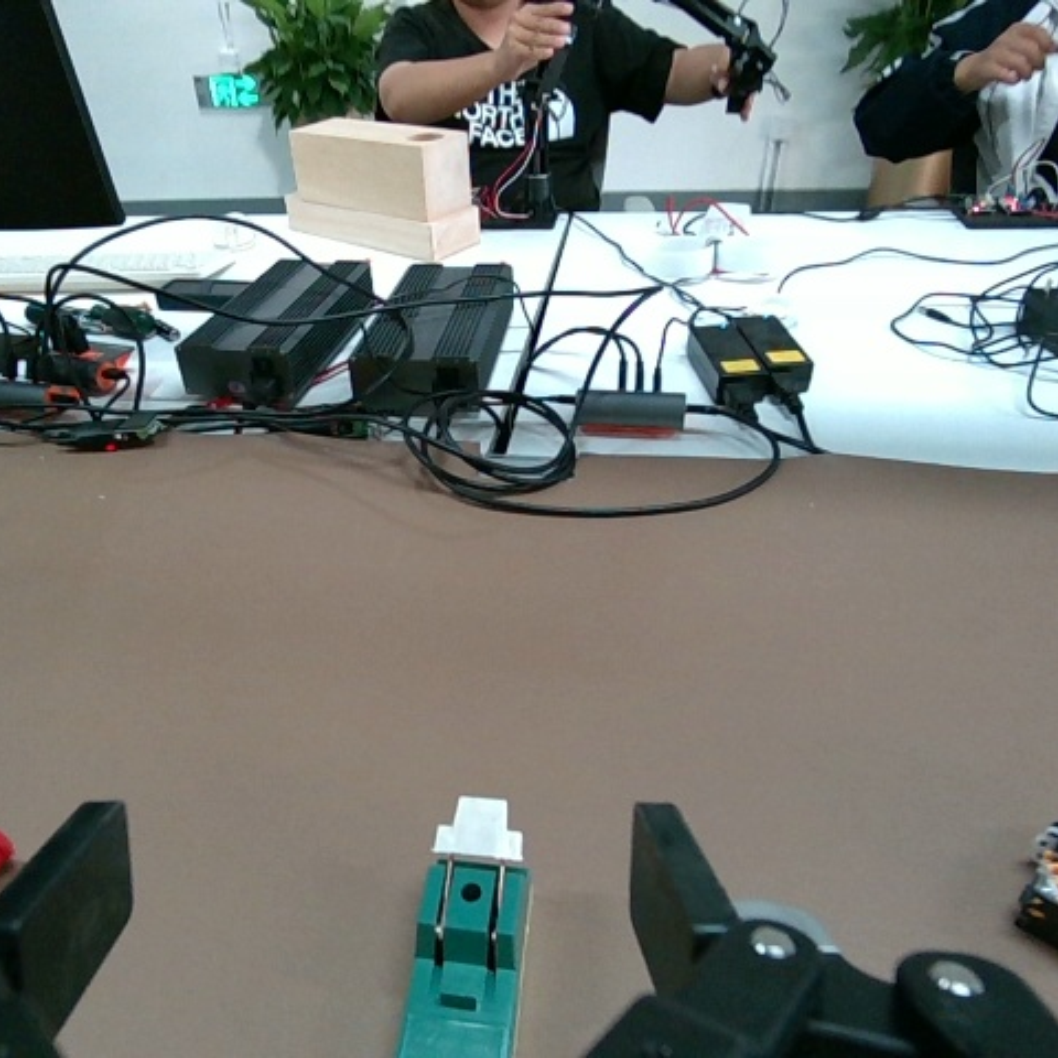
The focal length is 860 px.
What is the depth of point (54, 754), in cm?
49.4
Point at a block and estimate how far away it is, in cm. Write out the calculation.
Location: (373, 166)
Endpoints: (375, 212), (385, 122)
Size in the image = sqrt((385 - 375)**2 + (212 - 122)**2) = 91 px
Actual size ~ 12.0 cm
Distance from the camera = focal length * actual size / size in the image = 860 * 12.0 / 91 = 113.4 cm
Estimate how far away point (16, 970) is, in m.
0.114
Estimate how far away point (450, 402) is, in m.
0.743
